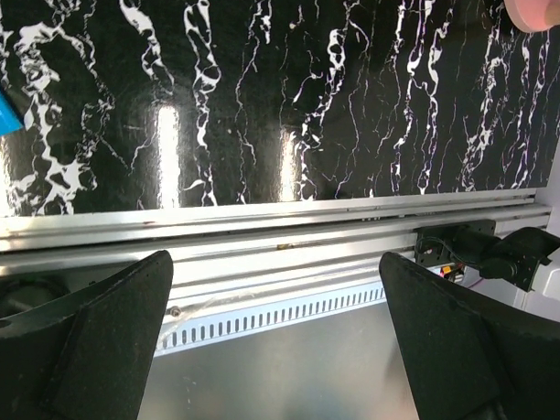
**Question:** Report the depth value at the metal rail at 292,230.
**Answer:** Around 455 mm

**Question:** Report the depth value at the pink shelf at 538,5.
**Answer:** Around 524 mm

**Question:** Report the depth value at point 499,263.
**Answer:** Around 501 mm

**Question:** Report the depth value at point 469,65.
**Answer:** Around 530 mm

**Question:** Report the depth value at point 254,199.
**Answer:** Around 415 mm

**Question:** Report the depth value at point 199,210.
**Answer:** Around 387 mm

